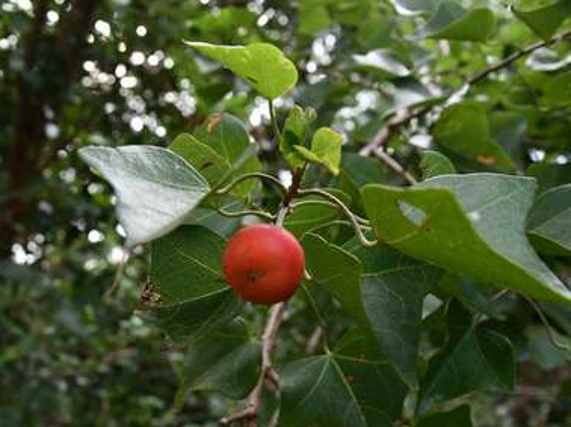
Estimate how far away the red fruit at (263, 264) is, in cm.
14.8
